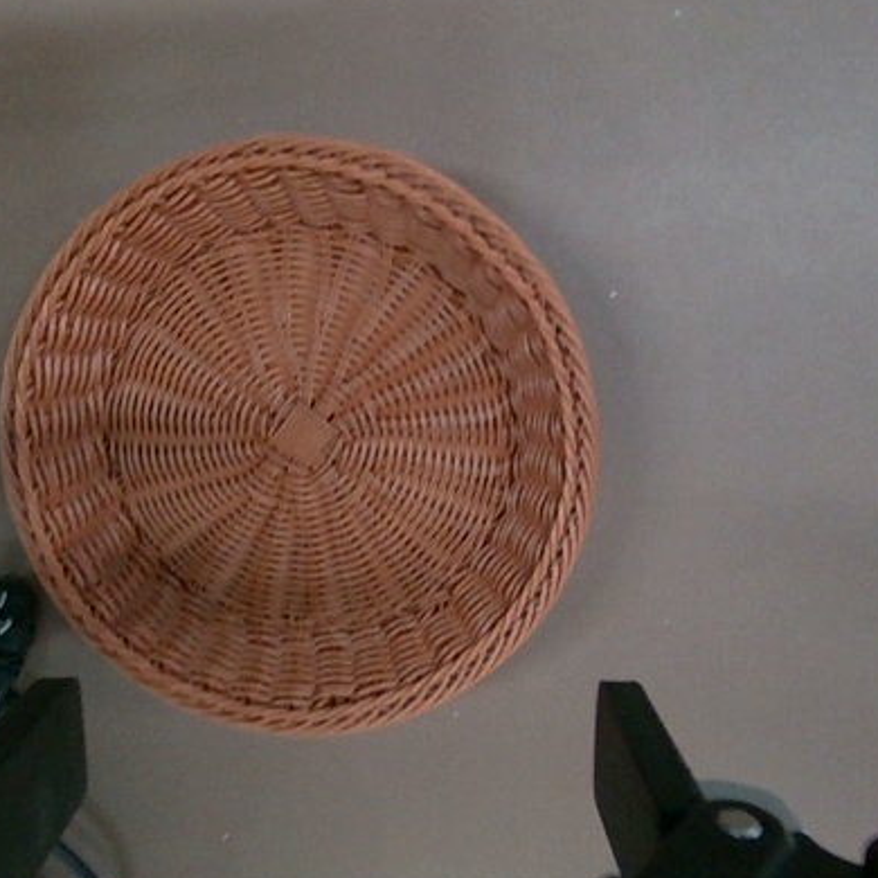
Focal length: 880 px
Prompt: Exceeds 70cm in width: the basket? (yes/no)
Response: no

